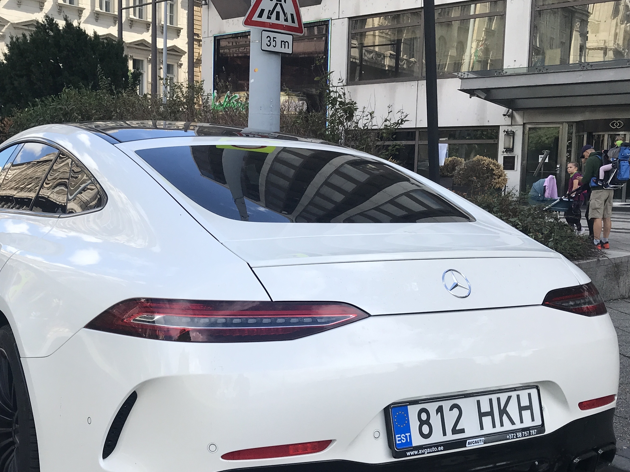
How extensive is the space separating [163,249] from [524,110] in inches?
991

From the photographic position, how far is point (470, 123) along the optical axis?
88.9ft

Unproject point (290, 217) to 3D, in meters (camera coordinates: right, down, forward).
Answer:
(-0.08, -0.06, 2.69)

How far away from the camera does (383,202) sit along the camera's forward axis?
307 cm

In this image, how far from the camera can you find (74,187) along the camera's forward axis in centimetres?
303

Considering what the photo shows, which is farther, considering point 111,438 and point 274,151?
point 274,151

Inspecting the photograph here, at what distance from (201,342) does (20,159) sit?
78.5 inches

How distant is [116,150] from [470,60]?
25.2 m

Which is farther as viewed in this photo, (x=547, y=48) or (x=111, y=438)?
(x=547, y=48)

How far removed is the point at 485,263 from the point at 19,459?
1641 millimetres

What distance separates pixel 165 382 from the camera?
2.12 metres

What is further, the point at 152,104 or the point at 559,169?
the point at 559,169

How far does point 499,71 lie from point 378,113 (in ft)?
16.7

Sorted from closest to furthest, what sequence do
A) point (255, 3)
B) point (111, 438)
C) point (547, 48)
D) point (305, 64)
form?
1. point (111, 438)
2. point (255, 3)
3. point (547, 48)
4. point (305, 64)

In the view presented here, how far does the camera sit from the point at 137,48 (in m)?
50.9

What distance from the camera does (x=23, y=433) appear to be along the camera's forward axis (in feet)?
8.52

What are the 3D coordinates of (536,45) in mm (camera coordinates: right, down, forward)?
(6596, -5675, 25575)

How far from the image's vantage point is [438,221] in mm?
3015

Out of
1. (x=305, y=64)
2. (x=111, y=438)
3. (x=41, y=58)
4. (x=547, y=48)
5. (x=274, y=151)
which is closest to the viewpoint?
(x=111, y=438)

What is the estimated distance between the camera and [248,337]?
2.13m

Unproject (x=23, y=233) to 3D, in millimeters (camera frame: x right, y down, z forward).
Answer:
(-1105, -12, 3081)

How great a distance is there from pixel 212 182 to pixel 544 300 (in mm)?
1146

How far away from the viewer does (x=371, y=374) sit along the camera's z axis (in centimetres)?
221
